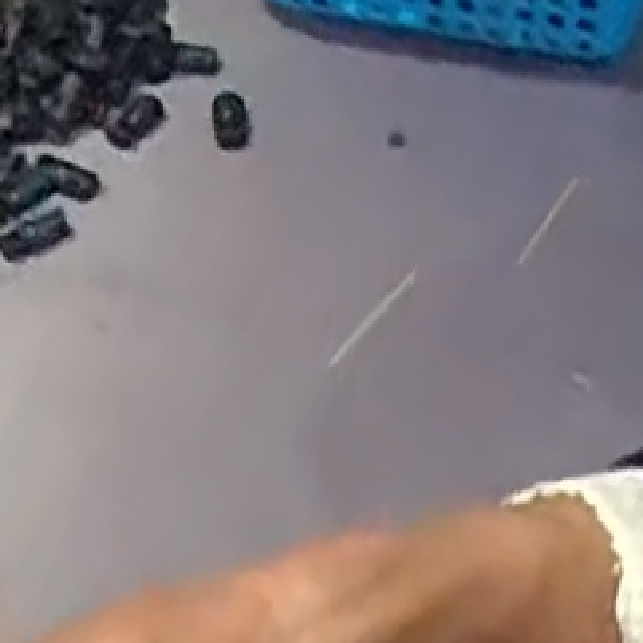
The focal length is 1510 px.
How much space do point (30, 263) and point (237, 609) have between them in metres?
0.356

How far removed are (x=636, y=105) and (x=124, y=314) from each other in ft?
0.803

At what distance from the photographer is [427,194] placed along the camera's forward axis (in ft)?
2.416

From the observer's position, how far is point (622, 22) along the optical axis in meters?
0.642

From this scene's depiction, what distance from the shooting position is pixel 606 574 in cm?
26.9

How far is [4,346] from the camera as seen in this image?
553 millimetres

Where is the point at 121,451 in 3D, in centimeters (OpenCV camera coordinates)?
(-7.0, 4.5, 52.9)

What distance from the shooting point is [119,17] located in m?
0.662

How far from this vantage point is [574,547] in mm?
268

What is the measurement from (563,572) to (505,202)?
1.572 ft

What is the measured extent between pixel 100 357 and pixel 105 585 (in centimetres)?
9.9

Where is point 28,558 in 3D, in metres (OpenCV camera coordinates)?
(-0.094, 0.077, 0.490)

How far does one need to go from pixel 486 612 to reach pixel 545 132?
0.455 metres

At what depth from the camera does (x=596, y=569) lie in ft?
0.881

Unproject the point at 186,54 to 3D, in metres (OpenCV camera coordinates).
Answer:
(-0.058, -0.114, 0.650)

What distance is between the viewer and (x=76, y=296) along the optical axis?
1.871 feet

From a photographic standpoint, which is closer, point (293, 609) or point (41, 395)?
point (293, 609)

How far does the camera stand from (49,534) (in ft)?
1.634
